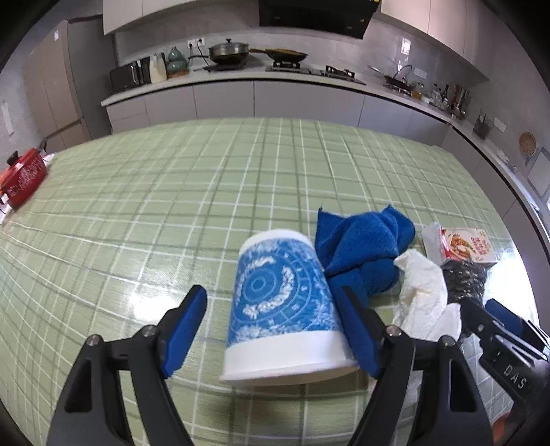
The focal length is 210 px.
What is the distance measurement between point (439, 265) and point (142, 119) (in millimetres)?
1785

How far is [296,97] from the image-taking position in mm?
1127

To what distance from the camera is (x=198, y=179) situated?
0.225m

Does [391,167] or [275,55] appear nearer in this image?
[391,167]

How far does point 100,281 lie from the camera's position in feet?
0.463

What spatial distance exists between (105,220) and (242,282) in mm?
193

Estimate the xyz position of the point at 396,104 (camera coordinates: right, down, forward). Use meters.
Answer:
(0.885, -0.911, 1.055)

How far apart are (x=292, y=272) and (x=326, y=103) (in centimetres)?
140.0

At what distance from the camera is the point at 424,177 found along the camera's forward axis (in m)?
0.270

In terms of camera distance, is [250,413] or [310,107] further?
[310,107]

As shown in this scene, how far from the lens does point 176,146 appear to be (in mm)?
279

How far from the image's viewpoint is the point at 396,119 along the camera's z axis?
45.22 inches

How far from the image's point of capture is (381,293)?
144 mm

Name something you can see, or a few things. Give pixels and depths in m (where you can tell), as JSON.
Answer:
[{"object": "blue cloth", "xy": [361, 247], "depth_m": 0.131}, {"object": "kitchen counter", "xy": [257, 73], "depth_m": 1.026}, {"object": "red pot", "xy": [22, 178]}, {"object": "crumpled white tissue", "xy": [425, 295], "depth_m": 0.087}, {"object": "opened snack carton", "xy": [464, 245]}, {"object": "blue-and-white paper cup", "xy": [282, 305], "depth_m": 0.085}]

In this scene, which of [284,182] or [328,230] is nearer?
[328,230]

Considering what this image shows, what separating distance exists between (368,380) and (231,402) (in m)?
0.089

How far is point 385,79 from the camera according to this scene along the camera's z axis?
117.5 centimetres

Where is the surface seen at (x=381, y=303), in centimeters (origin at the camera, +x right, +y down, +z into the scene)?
(8.6, 5.2, 13.9)
